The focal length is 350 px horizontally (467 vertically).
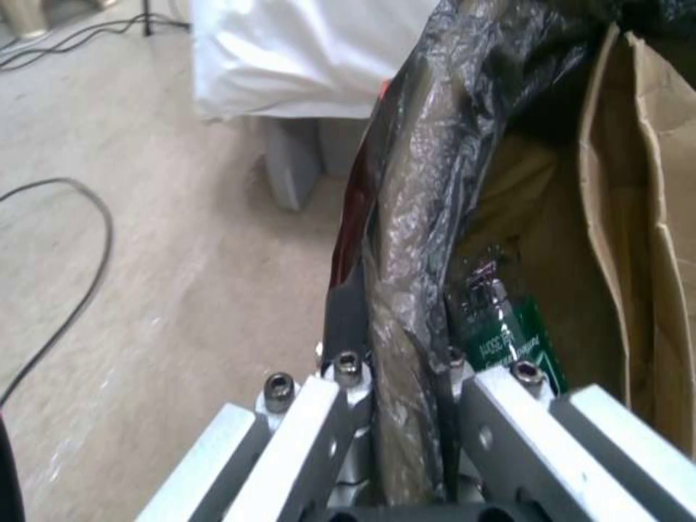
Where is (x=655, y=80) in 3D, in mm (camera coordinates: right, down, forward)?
(127, -57, 143)

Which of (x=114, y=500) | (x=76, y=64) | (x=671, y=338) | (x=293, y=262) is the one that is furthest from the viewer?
(x=76, y=64)

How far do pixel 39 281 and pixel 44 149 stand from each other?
387mm

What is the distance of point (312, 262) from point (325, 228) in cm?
7.0

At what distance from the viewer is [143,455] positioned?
1.637 feet

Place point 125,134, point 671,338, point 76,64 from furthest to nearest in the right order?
1. point 76,64
2. point 125,134
3. point 671,338

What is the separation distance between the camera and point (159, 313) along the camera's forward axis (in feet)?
2.038

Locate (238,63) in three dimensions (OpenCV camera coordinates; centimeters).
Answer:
(-15.7, -22.0, 51.2)

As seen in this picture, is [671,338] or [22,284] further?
[22,284]

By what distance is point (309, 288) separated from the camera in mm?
637

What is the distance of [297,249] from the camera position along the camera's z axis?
2.250 feet

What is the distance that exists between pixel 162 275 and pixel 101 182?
12.43 inches

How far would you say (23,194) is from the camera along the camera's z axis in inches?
31.99

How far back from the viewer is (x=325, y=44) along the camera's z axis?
493mm

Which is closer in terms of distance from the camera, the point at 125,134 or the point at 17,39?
the point at 125,134

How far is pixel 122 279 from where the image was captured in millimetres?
667

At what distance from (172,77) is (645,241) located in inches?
47.45

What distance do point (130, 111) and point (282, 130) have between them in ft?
2.008

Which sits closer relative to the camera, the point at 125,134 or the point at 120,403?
the point at 120,403

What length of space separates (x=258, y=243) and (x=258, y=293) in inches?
3.77

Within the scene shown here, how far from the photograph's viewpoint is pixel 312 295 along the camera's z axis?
627 mm

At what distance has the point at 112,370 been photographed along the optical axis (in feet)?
1.867

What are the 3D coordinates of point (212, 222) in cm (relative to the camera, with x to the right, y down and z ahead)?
(-27.7, -6.5, 73.3)
